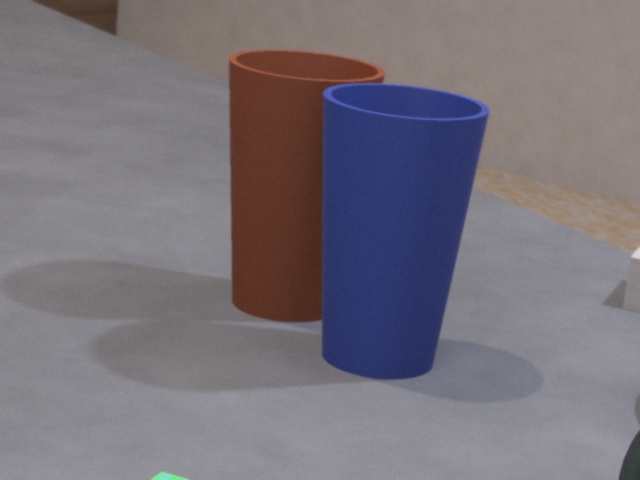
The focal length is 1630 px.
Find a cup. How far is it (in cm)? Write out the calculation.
Location: (393, 221)
Opposite edges: (404, 378), (406, 85)
Apparent size = √((406 - 404)² + (378 - 85)²) = 293 px
Actual size ≈ 12.1 cm
Distance = focal length · actual size / apparent size = 1630 · 12.1 / 293 = 67.3 cm
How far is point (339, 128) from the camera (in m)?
0.63
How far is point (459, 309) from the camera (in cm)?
74.6
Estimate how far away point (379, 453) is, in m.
0.58
